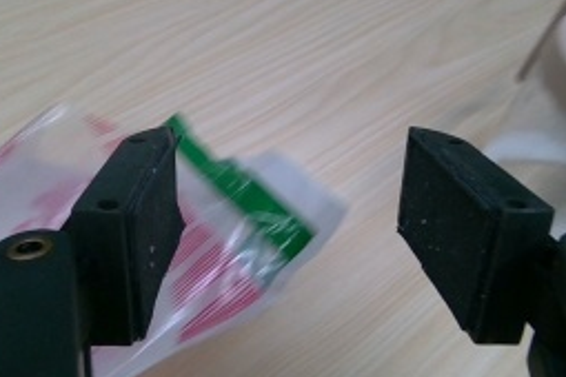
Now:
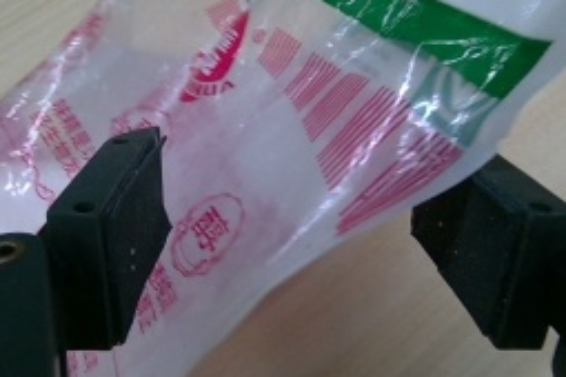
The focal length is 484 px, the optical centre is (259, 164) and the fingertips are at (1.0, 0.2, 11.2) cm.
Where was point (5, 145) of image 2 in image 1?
out of view
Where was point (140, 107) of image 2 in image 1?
[38, 222]
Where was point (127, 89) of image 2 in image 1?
[29, 206]
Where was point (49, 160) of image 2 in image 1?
out of view
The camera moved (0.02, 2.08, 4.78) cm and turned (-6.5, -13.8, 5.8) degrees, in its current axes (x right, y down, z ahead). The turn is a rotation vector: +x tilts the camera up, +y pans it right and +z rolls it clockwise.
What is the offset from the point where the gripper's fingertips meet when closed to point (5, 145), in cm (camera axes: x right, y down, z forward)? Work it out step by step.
In image 1: out of view, so can't triangulate
Depth: about 12.8 cm
Right of the camera = (x - centre x) * depth / focal length = (5 - 259) * 12.8 / 484 = -6.7 cm
Down from the camera = (y - centre y) * depth / focal length = (145 - 164) * 12.8 / 484 = -0.5 cm
Offset = (right, down, depth) - fingertips = (-6.7, -0.5, 12.8) - (1.0, 0.2, 11.2) = (-7.7, -0.7, 1.6) cm
If I closed now, would that point be between the fingertips? no
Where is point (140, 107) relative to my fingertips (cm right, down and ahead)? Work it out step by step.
In image 1: (38, 222)
Lens distortion: small
Corrected for the turn = (38, 222) rotated by (6.5, 13.8, -5.8) degrees = (172, 179)
Shift in y = 179 - 107 = 72 px
Pixels from centre = 179 - 164 = 15 px
Depth = (focal length * move down - pixels from centre * move ahead) / shift = (484 * 2.08 - 15 * 4.78) / 72 = (1006.72 - 71.7) / 72 = 935.02 / 72 = 13.0 cm
Right of the camera = (x - centre x) * depth / focal length = (140 - 259) * 13.0 / 484 = -3.2 cm
Down from the camera = (y - centre y) * depth / focal length = (107 - 164) * 13.0 / 484 = -1.5 cm
Offset = (right, down, depth) - fingertips = (-3.2, -1.5, 13.0) - (1.0, 0.2, 11.2) = (-4.2, -1.7, 1.8) cm
If I closed now, would that point be between the fingertips? no
